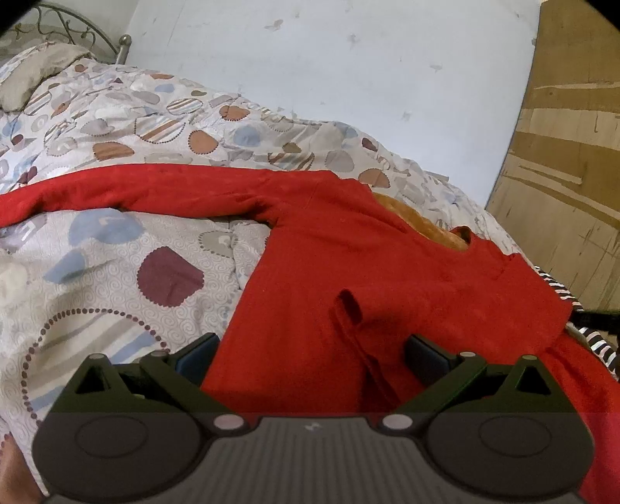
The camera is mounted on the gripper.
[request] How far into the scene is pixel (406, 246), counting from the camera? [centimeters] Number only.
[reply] 27.7
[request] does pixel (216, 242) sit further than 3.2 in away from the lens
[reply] Yes.
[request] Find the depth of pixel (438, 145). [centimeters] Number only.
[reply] 125.3
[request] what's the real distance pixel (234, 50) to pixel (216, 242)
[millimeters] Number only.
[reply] 1450
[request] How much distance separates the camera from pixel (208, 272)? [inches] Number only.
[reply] 6.6
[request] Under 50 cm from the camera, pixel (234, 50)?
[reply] No.
